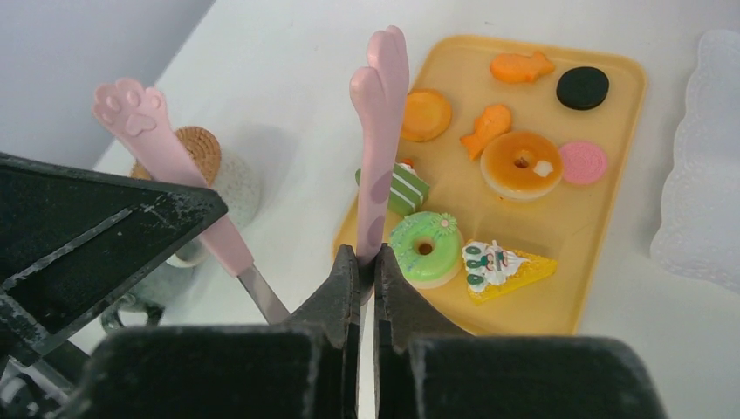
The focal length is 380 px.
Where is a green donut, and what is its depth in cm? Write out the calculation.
Location: (425, 240)
Endpoints: (416, 213), (440, 285)
Size in the image = √((440 − 416)² + (285 − 213)²) = 76 px
Real size ≈ 6.5 cm
Distance = focal length × real size / size in the image = 380 × 6.5 / 76 = 32.5 cm
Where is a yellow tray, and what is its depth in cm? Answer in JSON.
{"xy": [553, 227], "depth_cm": 33.1}
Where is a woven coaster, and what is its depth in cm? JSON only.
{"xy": [196, 137], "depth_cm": 36.1}
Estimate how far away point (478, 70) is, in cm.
42.0
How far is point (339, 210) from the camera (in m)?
0.40
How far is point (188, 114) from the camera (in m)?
0.52
